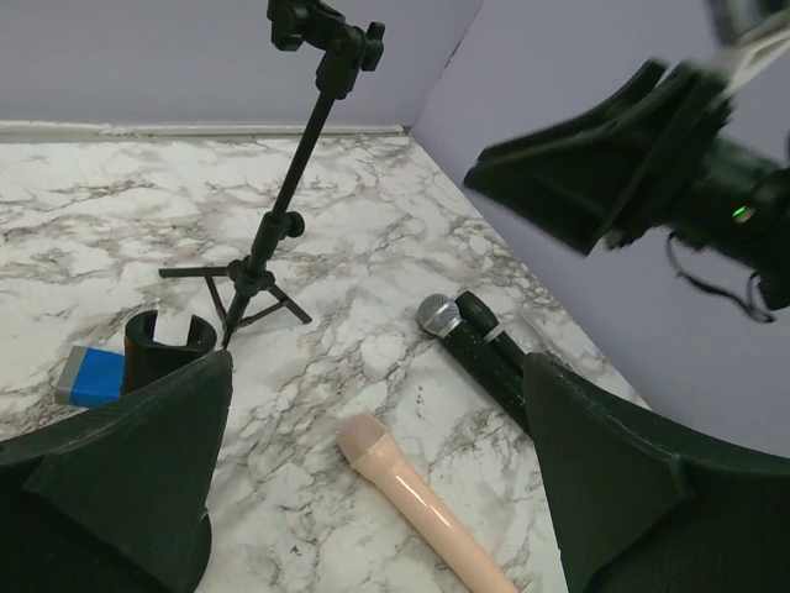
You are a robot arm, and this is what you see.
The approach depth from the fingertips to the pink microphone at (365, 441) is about 0.100 m.
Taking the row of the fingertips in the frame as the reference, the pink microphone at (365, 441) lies below it.
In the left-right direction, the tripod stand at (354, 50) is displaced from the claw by 0.019 m to the left.
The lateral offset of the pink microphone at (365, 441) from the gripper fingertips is 0.023 m to the left.
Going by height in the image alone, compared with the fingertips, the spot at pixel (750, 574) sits lower.
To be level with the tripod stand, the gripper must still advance 0.210 m.
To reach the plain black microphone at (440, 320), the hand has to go right.
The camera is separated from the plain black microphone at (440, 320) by 0.588 m.
